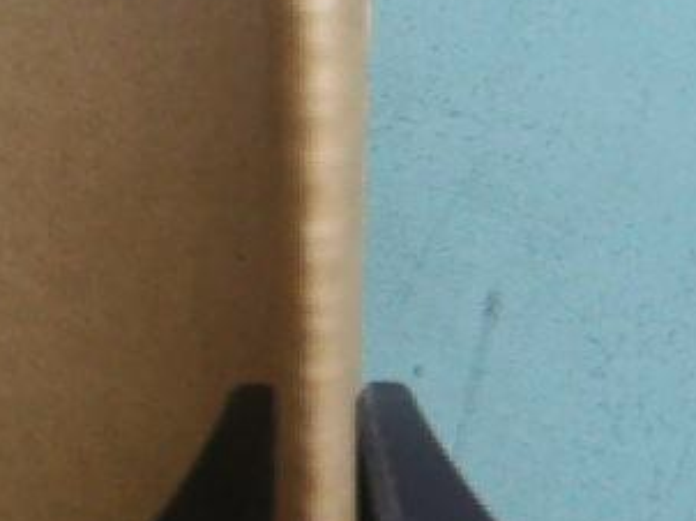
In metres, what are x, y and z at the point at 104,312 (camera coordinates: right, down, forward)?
(-0.039, 0.008, 0.184)

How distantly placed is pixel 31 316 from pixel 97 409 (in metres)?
0.02

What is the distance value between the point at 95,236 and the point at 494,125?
28.5 cm

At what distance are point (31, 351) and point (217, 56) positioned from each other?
0.187ft

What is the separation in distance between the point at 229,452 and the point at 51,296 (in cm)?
9.0

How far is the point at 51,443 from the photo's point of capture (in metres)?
0.19

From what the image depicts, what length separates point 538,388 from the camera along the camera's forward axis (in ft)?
1.39

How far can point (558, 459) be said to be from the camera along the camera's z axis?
0.42 meters

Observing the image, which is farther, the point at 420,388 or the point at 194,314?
the point at 420,388

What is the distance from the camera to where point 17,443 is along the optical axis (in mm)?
188

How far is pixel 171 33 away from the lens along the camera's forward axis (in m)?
0.17

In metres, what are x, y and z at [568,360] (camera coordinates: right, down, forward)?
(0.081, 0.036, 0.426)

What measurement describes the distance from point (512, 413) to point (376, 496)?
1.084 feet

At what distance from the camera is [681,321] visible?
435 mm

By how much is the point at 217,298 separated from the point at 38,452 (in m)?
0.04

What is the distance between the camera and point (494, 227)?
43.5cm

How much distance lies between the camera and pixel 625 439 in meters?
0.42

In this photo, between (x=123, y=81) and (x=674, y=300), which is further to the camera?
(x=674, y=300)

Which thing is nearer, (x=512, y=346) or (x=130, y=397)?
(x=130, y=397)

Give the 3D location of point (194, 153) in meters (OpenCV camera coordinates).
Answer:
(-0.024, -0.017, 0.179)

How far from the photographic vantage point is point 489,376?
422mm
